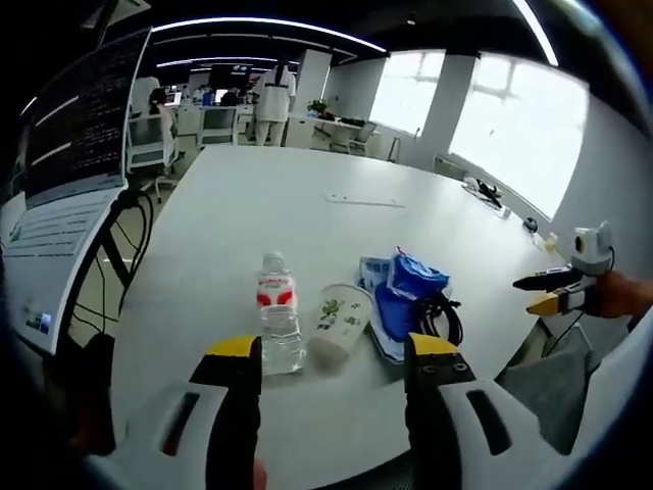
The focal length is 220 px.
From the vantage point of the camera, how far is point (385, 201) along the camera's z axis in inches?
27.43

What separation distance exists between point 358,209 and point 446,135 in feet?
9.625

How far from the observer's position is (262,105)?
84.42 inches

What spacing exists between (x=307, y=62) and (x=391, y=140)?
11.421ft

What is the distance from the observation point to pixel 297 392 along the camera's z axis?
0.200m

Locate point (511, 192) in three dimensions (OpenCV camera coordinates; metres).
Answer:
(2.049, -0.587, 1.791)

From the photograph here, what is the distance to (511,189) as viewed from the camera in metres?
1.797

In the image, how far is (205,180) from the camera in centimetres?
55.6

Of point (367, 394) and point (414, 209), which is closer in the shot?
point (367, 394)

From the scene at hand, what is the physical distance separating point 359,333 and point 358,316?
20 millimetres

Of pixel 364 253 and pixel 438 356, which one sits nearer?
pixel 438 356

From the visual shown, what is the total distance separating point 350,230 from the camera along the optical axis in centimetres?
49.8

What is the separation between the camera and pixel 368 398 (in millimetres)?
208

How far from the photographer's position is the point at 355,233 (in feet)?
1.621

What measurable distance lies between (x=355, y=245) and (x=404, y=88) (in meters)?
4.246

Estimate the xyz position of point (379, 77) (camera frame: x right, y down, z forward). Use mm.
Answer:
(1031, -3744, 3707)

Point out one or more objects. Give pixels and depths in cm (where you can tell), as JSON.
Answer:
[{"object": "paper cup", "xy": [340, 324], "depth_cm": 22.6}, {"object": "clear water bottle", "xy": [277, 322]}, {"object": "coiled black cable", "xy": [442, 319]}, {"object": "white table", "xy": [296, 205], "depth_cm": 53.9}, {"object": "thin flat strip", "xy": [365, 201], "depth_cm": 65.3}, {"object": "blue plastic bag", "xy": [408, 294], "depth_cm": 33.6}]

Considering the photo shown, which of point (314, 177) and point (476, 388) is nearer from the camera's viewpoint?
point (476, 388)
